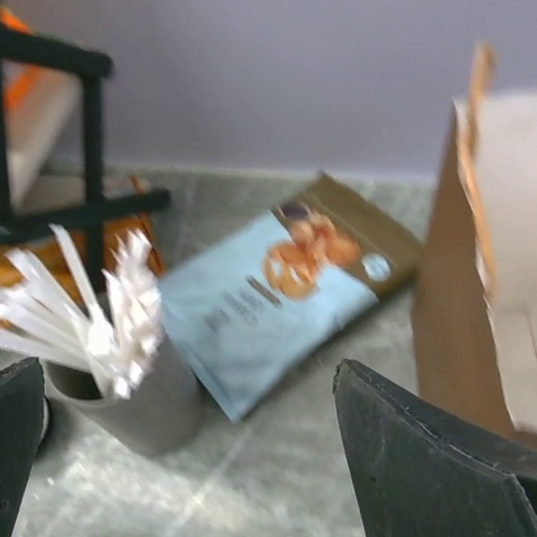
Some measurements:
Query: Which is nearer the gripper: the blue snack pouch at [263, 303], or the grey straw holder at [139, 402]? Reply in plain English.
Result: The grey straw holder sits closer.
